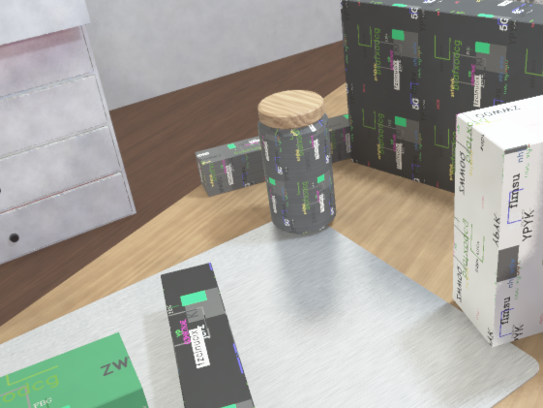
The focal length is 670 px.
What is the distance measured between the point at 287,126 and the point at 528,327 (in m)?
0.273

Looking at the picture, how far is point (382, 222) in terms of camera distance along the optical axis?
2.258 ft

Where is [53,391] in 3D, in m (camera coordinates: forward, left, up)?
(0.427, 0.136, -0.117)

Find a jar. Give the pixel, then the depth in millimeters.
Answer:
(297,161), 637 millimeters

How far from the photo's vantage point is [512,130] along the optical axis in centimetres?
44.8

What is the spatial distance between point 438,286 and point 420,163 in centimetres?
18.9

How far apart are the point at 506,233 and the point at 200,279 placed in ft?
0.838

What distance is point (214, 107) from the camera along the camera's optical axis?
2.959 m

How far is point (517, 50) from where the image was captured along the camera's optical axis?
596 mm

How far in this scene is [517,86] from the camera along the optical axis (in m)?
0.611

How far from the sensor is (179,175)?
2.429 metres

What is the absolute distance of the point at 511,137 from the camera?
1.443 feet

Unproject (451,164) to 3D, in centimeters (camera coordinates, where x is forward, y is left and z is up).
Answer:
(70.5, -19.1, 4.2)

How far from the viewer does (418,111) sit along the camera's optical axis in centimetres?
70.5

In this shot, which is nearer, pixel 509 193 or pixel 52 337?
pixel 509 193

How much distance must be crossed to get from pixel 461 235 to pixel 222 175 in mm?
330

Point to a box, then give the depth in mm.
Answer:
[538, 210], 457 mm
